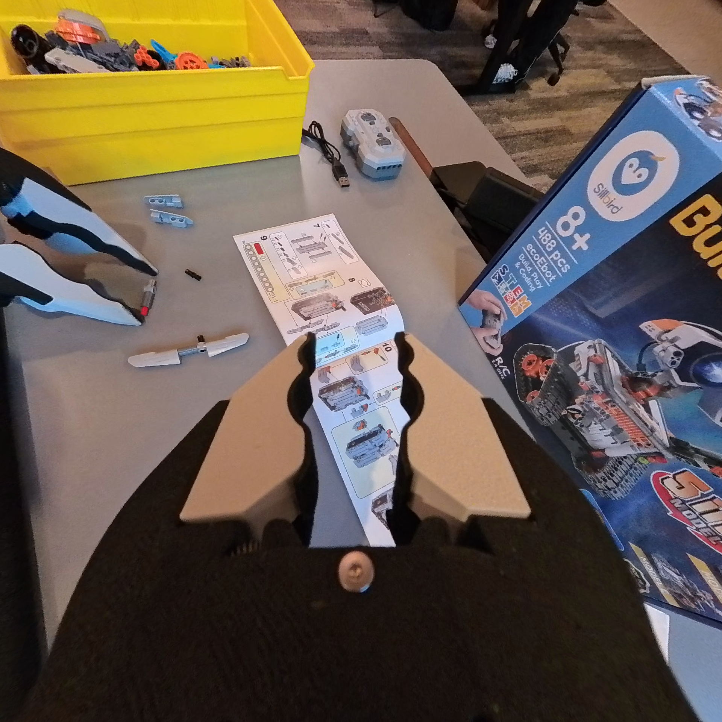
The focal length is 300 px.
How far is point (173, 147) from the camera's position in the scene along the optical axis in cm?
33.2

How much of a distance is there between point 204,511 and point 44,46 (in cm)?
54.1

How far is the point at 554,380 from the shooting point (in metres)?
0.272

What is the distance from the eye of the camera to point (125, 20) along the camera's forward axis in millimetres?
364

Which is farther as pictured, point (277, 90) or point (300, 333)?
point (277, 90)

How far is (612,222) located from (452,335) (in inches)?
6.91

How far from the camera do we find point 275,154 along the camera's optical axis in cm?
39.5

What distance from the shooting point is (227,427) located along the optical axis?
0.273 feet

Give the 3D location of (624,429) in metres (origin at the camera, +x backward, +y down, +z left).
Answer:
(-0.228, 0.052, -0.198)

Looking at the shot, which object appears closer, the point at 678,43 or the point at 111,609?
the point at 111,609

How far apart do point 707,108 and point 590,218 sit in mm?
64

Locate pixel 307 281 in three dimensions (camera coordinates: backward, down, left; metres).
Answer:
(-0.328, -0.087, 0.058)

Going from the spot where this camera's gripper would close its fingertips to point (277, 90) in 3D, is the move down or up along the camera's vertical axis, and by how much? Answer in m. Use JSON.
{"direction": "up", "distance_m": 0.277}

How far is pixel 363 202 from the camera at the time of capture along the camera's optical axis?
402 millimetres

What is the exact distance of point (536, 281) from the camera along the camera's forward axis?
0.257 metres

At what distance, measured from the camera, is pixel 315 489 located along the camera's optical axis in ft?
0.753

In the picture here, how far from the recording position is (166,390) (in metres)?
0.267

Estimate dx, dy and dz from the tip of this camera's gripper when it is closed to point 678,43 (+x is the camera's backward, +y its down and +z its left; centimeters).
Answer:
(-301.5, -330.5, -332.3)

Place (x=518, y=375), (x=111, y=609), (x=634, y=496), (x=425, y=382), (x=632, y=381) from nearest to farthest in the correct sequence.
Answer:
1. (x=111, y=609)
2. (x=425, y=382)
3. (x=632, y=381)
4. (x=634, y=496)
5. (x=518, y=375)

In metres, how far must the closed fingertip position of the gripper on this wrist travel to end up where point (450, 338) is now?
0.221

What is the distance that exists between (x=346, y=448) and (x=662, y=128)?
29.0cm

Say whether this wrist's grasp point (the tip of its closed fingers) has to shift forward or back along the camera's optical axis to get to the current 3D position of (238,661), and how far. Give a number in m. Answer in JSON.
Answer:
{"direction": "back", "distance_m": 0.112}

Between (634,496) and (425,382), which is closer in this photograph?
(425,382)

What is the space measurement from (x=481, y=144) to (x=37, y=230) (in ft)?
1.934

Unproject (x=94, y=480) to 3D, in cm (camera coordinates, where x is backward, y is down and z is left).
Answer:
(-23.2, 9.2, 20.4)

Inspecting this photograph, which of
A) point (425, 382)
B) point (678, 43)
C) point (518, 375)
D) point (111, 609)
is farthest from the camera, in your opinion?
point (678, 43)

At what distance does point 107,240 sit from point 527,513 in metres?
0.344
